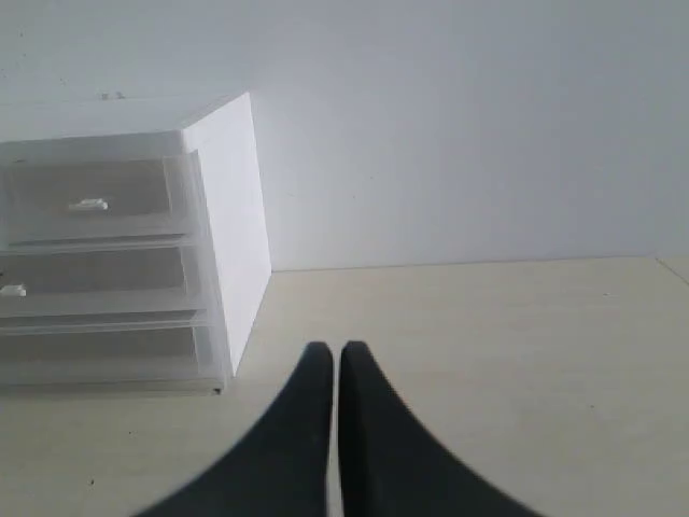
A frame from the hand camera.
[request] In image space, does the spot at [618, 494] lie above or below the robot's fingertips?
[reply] In the picture, the spot at [618, 494] is below the robot's fingertips.
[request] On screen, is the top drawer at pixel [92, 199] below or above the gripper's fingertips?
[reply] In the camera image, the top drawer at pixel [92, 199] is above the gripper's fingertips.
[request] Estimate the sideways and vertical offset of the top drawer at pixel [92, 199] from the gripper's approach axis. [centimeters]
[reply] Shift 20 cm to the left and 5 cm down.
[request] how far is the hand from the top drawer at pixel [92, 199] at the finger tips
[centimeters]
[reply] Close to 37 cm.
